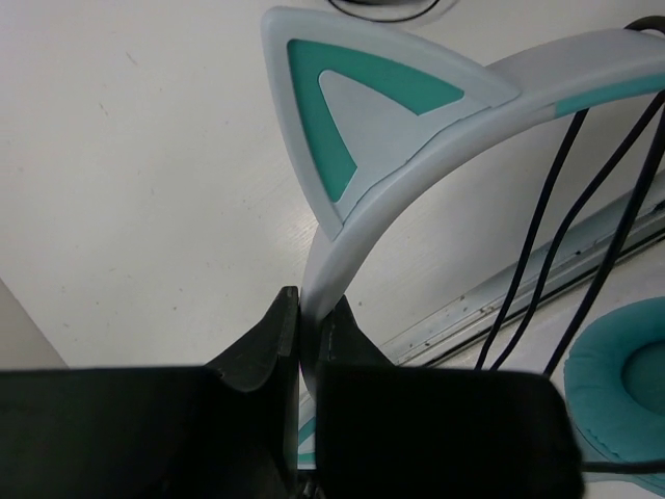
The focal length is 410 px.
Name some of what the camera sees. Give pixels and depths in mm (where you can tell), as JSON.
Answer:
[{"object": "metal rail", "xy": [540, 270], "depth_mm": 335}, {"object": "teal-outlined cat ear", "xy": [364, 115], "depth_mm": 86}, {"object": "thin black cable", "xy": [577, 205]}, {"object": "cat ear headphones", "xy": [623, 386], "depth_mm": 161}]

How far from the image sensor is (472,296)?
35.7 cm

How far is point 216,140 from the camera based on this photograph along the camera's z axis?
1.307 feet

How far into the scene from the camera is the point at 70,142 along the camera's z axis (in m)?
0.456

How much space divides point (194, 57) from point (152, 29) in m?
0.054

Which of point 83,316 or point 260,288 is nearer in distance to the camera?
point 260,288

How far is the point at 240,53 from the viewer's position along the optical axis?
37.0cm

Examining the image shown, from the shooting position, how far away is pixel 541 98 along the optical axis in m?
0.078

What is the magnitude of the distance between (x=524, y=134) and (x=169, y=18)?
0.337 m

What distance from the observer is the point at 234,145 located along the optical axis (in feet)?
1.290

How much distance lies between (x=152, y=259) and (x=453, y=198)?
33.0cm

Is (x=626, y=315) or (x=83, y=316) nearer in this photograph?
(x=626, y=315)

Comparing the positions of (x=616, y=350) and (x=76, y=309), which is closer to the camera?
(x=616, y=350)

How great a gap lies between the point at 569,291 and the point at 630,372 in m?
0.182

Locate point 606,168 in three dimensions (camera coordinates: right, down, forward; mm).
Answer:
(203, -63, 300)

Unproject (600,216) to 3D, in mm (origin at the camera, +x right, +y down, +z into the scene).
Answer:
(206, -28, 312)

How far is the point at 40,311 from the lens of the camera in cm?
53.7

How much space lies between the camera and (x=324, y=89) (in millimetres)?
83
